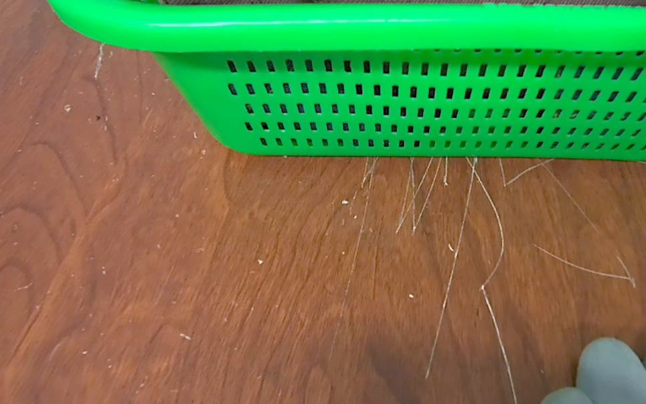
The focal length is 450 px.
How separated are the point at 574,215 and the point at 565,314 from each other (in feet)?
0.155

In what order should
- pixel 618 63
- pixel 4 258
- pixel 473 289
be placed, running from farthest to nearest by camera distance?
pixel 4 258, pixel 473 289, pixel 618 63

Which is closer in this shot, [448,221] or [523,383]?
[523,383]

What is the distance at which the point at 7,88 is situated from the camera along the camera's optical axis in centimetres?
30.0

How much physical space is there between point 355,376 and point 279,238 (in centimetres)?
6.8

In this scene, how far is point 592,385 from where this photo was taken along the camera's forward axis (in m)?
0.143

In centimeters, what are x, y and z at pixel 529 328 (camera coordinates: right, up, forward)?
(8.2, -4.7, 16.7)

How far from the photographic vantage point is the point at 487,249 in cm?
18.9

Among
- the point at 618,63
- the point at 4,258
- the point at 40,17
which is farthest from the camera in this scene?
the point at 40,17

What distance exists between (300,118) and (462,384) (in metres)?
0.122

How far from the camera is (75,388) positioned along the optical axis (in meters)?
0.186

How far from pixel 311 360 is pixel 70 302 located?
10.5 cm

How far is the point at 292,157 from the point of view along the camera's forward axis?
23.5cm

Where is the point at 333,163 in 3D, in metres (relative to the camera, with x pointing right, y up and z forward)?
(0.007, 0.018, 0.229)

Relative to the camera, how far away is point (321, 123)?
0.204 metres

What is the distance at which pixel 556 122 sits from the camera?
0.185 meters

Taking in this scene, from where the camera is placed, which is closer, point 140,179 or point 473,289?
point 473,289

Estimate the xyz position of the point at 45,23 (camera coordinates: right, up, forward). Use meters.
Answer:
(-0.181, 0.111, 0.338)

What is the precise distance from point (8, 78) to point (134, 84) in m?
0.079

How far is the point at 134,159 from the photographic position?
25.1 cm

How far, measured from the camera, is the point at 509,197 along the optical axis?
7.95 inches

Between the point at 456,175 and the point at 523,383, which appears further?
the point at 456,175

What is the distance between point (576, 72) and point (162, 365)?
189mm
